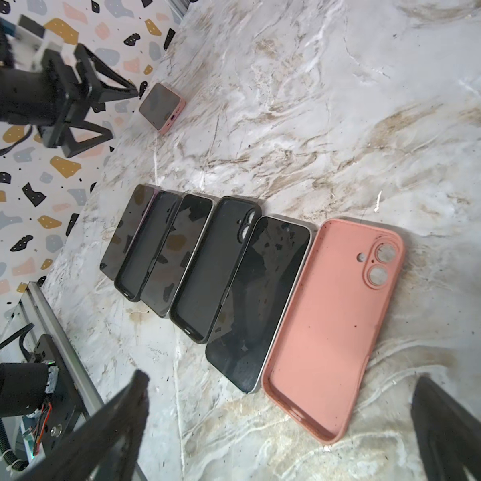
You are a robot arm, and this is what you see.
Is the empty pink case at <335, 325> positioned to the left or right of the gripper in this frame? right
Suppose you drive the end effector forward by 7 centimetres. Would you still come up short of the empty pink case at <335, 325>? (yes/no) yes
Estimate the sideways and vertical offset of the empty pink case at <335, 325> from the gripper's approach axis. right 4.6 centimetres; down 6.7 centimetres
